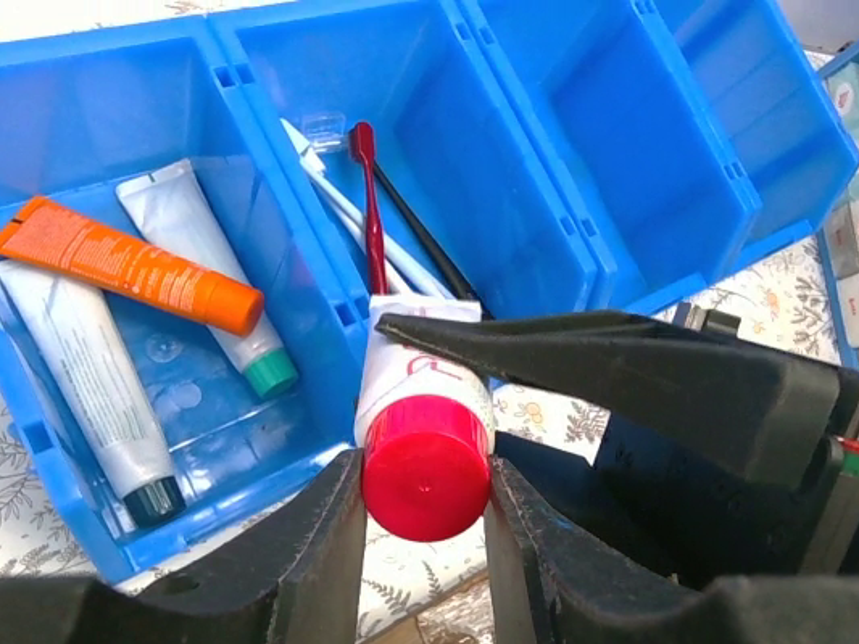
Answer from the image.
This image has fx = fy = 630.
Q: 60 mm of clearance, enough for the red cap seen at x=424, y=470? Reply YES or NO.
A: YES
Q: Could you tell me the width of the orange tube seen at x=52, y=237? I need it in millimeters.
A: I'd put it at 32 mm.
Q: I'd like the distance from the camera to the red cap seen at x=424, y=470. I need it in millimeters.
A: It's 126 mm away.
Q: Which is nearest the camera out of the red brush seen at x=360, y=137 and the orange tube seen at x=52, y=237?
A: That would be the orange tube.
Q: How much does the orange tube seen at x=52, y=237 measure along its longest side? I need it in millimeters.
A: I'd say 152 mm.
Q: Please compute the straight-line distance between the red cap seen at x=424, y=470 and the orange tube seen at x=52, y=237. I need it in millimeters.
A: About 317 mm.
